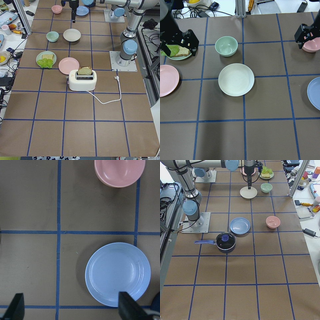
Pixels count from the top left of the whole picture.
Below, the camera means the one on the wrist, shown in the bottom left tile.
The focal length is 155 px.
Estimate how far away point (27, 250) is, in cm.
47.7
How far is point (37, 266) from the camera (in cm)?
48.2
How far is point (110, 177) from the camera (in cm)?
45.6
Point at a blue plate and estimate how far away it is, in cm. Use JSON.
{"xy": [118, 274], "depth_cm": 48.7}
